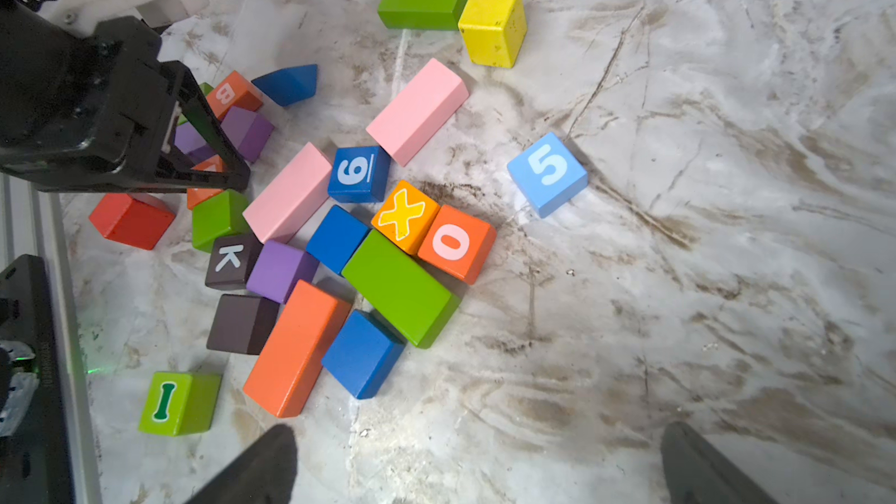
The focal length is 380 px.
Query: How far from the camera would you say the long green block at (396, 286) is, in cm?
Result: The camera is 18.9 centimeters from the long green block at (396, 286).
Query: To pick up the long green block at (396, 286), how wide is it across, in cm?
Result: Somewhere near 2.9 centimeters.
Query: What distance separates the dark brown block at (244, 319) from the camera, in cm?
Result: Looks like 20.8 centimeters.
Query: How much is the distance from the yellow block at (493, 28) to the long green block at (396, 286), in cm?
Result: Somewhere around 14.0 centimeters.
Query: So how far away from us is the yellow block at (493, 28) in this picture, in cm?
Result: That's 20.8 centimeters.
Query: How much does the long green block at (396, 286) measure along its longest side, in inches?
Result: Somewhere around 2.4 inches.
